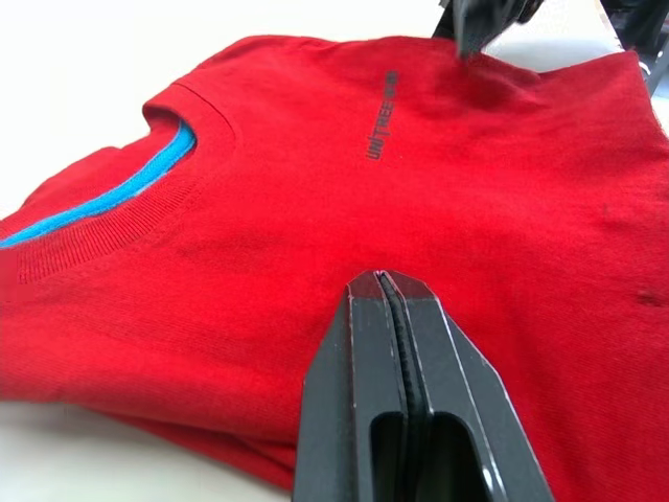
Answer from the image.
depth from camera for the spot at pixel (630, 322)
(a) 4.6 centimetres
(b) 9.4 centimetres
b
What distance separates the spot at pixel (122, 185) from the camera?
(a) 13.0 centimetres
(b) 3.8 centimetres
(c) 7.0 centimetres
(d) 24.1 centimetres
a
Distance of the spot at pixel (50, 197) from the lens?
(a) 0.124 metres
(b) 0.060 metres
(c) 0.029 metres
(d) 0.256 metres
a
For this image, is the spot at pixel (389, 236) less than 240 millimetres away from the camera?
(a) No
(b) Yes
b
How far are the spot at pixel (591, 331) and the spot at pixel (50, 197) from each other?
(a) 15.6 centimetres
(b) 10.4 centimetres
a
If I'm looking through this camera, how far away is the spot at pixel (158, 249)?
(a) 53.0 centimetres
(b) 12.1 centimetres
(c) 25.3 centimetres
b
